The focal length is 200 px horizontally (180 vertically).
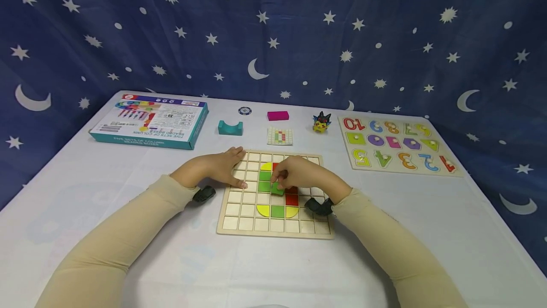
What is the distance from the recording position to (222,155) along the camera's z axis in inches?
16.19

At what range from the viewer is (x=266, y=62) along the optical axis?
0.538 meters

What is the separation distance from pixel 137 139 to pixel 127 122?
63 millimetres

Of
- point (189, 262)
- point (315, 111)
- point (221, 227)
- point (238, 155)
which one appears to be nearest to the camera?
point (189, 262)

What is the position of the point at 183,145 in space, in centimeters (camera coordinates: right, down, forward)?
(-21.2, -2.2, 47.9)

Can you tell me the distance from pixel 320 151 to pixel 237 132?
22.5 centimetres

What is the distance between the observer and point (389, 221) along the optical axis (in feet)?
1.032

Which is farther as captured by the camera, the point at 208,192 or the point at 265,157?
the point at 265,157

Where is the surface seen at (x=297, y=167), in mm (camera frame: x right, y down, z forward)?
(43, 25, 359)

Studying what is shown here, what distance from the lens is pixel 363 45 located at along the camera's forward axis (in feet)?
1.672

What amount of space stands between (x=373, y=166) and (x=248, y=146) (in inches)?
12.66

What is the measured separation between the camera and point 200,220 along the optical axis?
1.255 feet

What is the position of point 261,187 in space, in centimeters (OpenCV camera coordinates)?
(-2.6, 7.8, 43.9)

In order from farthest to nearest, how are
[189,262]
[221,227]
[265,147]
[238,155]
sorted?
[265,147], [238,155], [221,227], [189,262]

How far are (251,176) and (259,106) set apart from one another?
0.290m

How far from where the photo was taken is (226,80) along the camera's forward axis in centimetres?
58.8

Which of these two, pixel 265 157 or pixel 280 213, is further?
pixel 265 157

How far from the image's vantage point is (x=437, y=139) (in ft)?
2.010

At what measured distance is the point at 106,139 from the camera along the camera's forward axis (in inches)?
18.56

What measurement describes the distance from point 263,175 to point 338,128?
0.952ft

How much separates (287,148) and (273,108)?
0.599 ft

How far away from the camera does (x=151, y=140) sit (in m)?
0.474

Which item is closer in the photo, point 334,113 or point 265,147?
point 265,147
